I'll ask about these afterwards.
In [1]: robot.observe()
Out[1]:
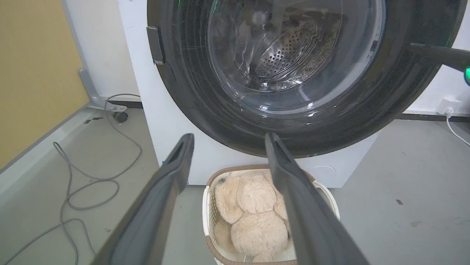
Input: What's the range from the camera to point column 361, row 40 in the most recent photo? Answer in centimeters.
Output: 34.8 cm
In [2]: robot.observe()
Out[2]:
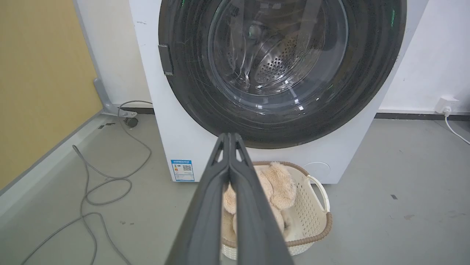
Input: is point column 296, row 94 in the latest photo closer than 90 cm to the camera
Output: yes
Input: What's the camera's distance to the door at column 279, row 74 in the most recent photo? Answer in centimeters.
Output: 47.9 cm
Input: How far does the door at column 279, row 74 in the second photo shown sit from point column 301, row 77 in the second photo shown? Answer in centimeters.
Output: 5.9 cm
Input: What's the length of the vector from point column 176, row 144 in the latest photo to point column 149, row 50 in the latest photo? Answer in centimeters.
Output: 27.8 cm
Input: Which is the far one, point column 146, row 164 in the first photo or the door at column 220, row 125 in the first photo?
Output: point column 146, row 164 in the first photo
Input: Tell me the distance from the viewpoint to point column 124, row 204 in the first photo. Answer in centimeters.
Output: 57.8 cm
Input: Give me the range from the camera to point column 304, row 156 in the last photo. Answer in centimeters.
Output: 58.0 cm
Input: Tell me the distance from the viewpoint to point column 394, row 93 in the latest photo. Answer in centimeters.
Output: 99.5 cm
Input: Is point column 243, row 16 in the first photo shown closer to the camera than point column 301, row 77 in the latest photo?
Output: yes
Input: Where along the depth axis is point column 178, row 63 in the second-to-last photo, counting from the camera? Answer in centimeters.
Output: 33.8 cm
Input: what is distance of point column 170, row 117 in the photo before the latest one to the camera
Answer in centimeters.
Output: 44.2 cm
